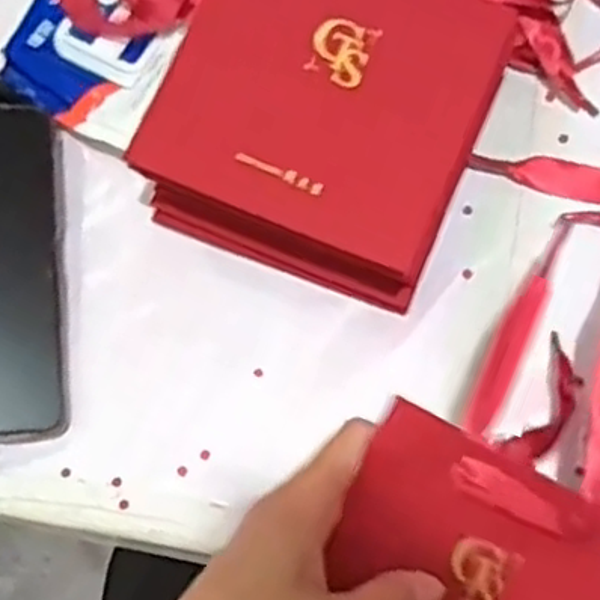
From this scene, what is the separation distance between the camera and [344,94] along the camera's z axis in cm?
43.2

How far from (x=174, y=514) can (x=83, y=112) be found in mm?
211

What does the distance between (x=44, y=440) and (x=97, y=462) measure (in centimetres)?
2.9

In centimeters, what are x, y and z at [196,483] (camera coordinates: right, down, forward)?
(-5.0, 9.0, 44.9)

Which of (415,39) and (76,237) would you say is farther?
(76,237)

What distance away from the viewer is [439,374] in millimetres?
448

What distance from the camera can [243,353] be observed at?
466 millimetres

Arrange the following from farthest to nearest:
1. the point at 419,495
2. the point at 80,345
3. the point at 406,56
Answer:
the point at 80,345 → the point at 406,56 → the point at 419,495

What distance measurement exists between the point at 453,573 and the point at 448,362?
0.369ft

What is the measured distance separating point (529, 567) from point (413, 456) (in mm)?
72

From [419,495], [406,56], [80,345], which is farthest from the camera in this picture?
[80,345]

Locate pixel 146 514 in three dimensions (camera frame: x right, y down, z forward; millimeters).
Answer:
(-74, 105, 448)

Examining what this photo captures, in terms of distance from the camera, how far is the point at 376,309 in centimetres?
46.3

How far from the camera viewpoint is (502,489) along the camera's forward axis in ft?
1.22

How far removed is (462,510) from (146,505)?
16.3 cm

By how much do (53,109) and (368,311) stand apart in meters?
0.20

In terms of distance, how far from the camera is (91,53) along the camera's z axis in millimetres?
498

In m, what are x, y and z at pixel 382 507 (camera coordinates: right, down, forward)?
(0.033, 0.084, 0.364)

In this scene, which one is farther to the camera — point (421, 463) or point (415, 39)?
point (415, 39)

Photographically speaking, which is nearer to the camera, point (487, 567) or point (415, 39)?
point (487, 567)

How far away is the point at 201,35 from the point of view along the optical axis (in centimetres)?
44.3

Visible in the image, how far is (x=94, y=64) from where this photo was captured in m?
0.50

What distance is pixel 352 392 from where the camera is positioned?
45.1 centimetres
